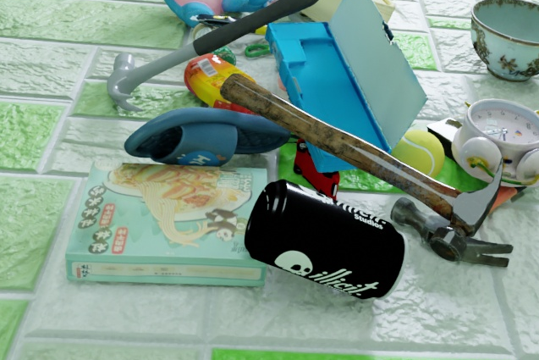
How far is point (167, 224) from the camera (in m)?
0.789
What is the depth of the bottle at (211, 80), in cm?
104.2
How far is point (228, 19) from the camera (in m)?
1.179
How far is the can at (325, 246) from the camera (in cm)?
75.8
